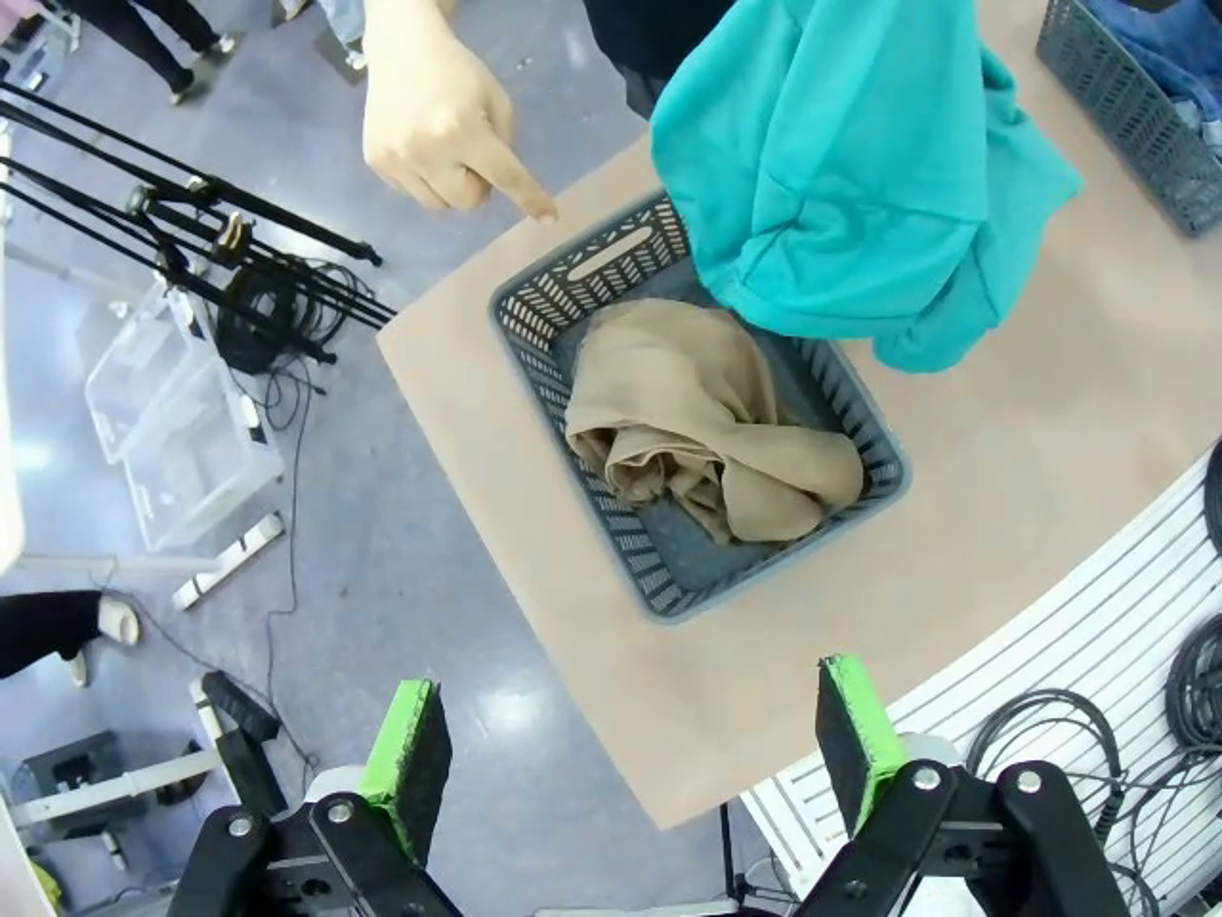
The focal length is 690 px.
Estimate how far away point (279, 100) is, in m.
1.985
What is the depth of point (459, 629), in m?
1.600
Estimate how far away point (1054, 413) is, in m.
0.547
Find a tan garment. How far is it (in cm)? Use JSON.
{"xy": [673, 405], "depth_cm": 45.5}
